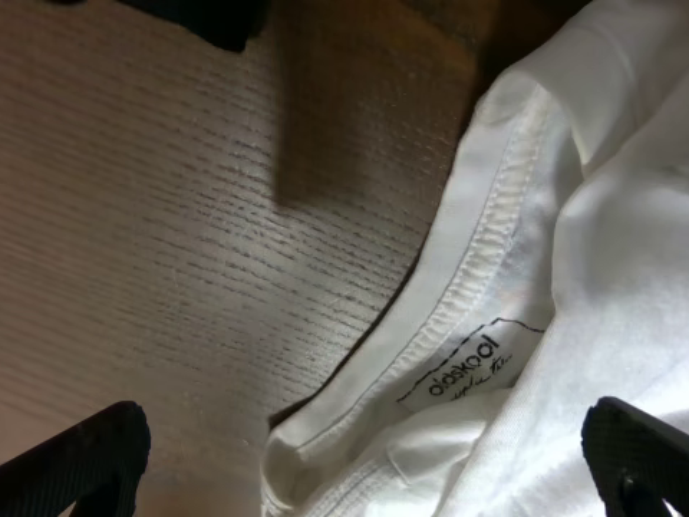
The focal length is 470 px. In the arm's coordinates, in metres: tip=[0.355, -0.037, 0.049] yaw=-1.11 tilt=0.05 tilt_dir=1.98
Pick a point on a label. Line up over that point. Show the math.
Label: at (472, 368)
Spot straight below the gripper: (373, 282)
Error right in the image ≈ 0.034 m
Error up in the image ≈ -0.029 m
Image right, in the arm's axes = (cos(yaw), sin(yaw)) = (cos(-1.11), sin(-1.11)) = (0.445, -0.896)
Image up, in the arm's axes = (-sin(yaw), cos(yaw)) = (0.896, 0.445)
Move = error right × image right + error up × image up = 0.034 × (0.445, -0.896) + (-0.029) × (0.896, 0.445) = (-0.011, -0.043) m
Target = tip + move = (0.355, -0.037) + (-0.011, -0.043) = (0.344, -0.080) m
Distance to move = √((-0.011)² + (-0.043)²) = 0.044 m
Already lined up (within 0.02 m)? 0.044 ≥ 0.02, so no
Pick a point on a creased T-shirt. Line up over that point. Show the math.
Creased T-shirt: at (616, 280)
Spot straight below the gripper: (373, 282)
Error right in the image ≈ 0.059 m
Error up in the image ≈ 0.019 m
Image right, in the arm's axes = (cos(yaw), sin(yaw)) = (cos(-1.11), sin(-1.11)) = (0.445, -0.896)
Image up, in the arm's axes = (-sin(yaw), cos(yaw)) = (0.896, 0.445)
Move = error right × image right + error up × image up = 0.059 × (0.445, -0.896) + 0.019 × (0.896, 0.445) = (0.043, -0.044) m
Target = tip + move = (0.355, -0.037) + (0.043, -0.044) = (0.398, -0.081) m
Distance to move = √(0.043² + (-0.044)²) = 0.062 m
Already lined up (within 0.02 m)? 0.062 ≥ 0.02, so no
